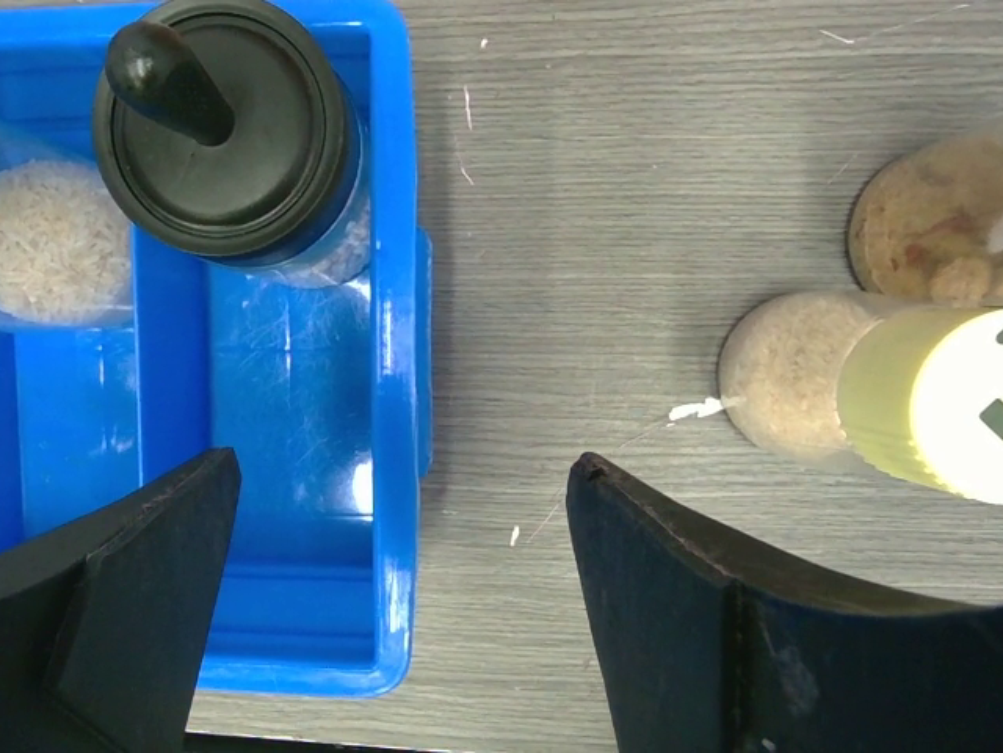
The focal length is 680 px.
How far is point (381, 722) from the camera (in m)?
0.289
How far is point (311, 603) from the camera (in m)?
0.244
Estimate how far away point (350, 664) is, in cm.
19.9
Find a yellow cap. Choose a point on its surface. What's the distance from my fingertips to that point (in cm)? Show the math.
Where the fingertips would meet: pixel (396, 467), depth ≈ 14.9 cm
Yellow cap: pixel (959, 383), depth ≈ 15.5 cm
Forward = object depth - fingertip depth = 15.5 - 14.9 = 0.6 cm
Right of the fingertips ≈ 13.1 cm
Down from the fingertips ≈ -1.8 cm
Straight-line distance = √(forward² + right² + down²) = √(0.6² + 13.1² + (-1.8)²) = 13.2 cm
